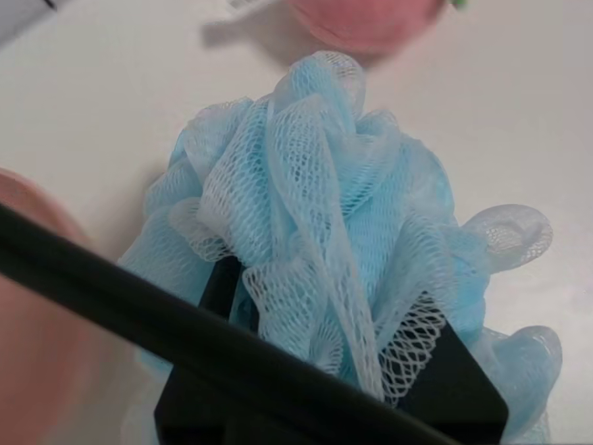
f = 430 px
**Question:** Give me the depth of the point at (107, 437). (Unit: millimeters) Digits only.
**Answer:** 233

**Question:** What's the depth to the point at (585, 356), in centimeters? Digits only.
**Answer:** 24

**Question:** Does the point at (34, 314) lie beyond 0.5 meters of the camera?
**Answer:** no

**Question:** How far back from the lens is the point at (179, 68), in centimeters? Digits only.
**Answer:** 29

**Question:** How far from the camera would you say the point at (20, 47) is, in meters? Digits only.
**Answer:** 0.30

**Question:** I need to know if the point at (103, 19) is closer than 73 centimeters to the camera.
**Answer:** yes

